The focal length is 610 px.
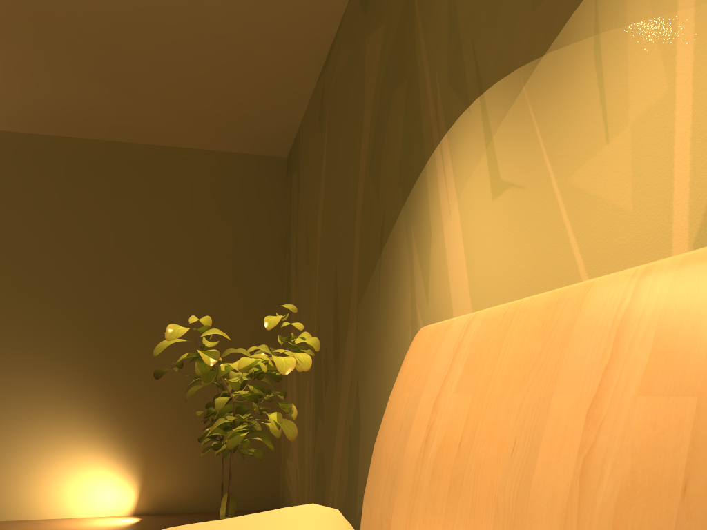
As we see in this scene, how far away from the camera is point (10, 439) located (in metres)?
3.65

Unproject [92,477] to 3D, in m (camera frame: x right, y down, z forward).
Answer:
(-1.59, 1.29, 3.72)

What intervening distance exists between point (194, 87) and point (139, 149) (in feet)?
3.21

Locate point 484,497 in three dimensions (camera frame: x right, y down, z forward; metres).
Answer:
(0.17, 0.31, 0.82)

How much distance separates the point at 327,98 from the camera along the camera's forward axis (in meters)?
3.01

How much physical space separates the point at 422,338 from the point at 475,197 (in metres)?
0.33

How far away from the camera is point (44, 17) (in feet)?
9.10

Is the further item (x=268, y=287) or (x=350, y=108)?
(x=268, y=287)

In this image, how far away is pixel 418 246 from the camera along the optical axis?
5.36 ft

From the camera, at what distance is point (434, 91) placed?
61.9 inches

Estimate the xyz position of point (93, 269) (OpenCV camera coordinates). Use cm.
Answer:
(-168, 3, 395)

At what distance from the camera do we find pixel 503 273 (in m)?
1.16

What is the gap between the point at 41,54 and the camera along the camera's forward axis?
308cm

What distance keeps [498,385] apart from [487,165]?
1.73 ft

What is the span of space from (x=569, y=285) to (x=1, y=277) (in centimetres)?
386

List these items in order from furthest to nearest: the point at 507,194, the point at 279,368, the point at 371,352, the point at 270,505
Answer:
the point at 270,505
the point at 371,352
the point at 279,368
the point at 507,194

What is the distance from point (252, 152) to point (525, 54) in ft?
11.2

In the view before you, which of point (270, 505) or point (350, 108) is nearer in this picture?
point (350, 108)

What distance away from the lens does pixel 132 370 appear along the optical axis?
3.89m

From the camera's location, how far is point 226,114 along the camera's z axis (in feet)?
12.3

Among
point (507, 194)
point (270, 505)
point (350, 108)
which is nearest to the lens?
point (507, 194)

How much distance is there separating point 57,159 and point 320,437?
265cm

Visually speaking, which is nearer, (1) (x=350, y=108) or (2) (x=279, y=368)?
(2) (x=279, y=368)
